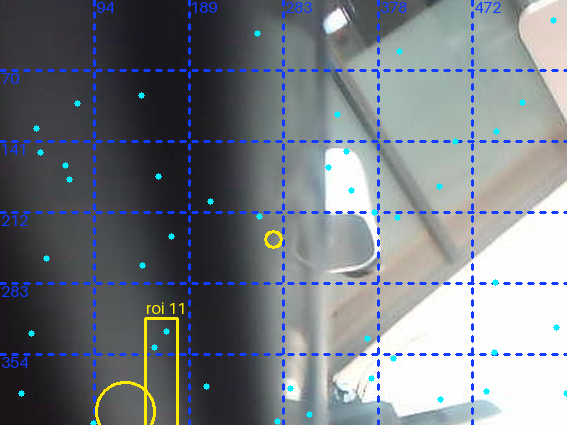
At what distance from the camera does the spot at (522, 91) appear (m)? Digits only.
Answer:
3.36
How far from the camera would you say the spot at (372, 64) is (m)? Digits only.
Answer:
3.19
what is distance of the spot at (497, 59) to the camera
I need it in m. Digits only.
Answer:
3.33
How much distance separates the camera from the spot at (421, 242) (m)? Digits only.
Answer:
3.24
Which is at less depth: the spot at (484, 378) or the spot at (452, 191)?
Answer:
spot at (484, 378)
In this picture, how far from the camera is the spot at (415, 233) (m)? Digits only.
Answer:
3.24
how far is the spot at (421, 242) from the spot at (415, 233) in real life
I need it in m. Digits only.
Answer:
0.05
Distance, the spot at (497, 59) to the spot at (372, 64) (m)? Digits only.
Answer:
0.66
